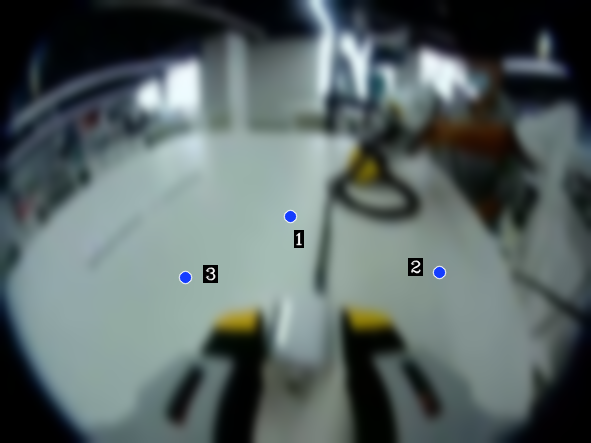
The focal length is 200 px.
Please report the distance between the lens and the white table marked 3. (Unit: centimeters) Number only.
16.1
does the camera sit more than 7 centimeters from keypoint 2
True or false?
True.
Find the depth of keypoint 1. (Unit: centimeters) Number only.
24.5
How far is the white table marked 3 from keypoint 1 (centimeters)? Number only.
14.4
